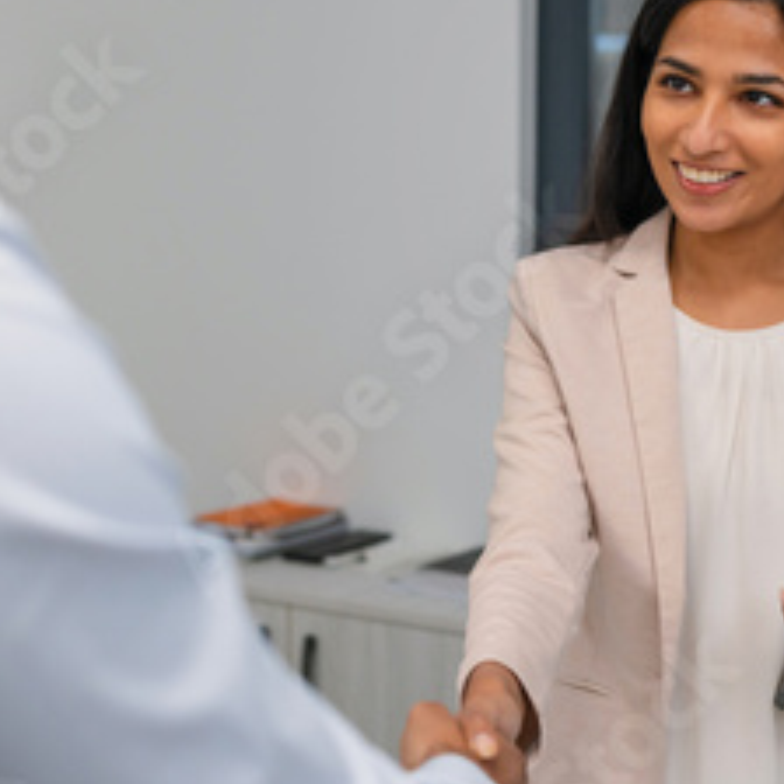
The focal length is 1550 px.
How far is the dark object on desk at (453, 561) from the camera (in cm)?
284.4
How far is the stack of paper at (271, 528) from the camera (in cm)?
297.7
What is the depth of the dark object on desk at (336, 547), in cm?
291.2
